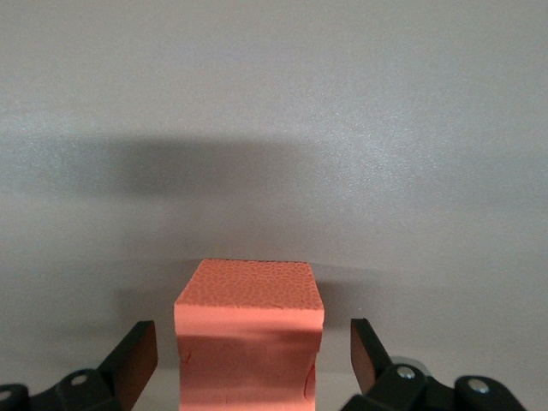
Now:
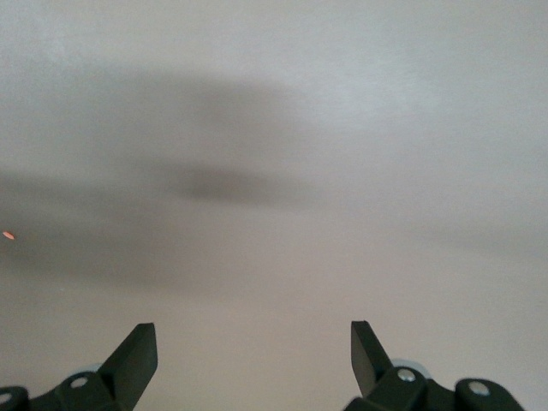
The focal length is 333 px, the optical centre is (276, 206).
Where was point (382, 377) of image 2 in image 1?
on the gripper
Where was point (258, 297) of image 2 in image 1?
out of view
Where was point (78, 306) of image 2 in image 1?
out of view
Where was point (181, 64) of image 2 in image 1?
[59, 174]
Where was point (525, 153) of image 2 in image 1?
out of view
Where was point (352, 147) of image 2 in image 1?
[411, 290]
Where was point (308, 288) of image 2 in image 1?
out of view
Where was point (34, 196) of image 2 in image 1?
out of view
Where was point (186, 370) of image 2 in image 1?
out of view
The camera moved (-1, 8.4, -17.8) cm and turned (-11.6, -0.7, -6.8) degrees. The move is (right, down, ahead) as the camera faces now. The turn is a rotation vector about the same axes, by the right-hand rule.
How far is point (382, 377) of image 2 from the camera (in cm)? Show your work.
Same point in image 1: it moves with the camera, so can't triangulate
Estimated depth ≈ 11.0 cm
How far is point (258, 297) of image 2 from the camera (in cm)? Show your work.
Same point in image 1: out of view, so can't triangulate
Estimated depth ≈ 43.7 cm
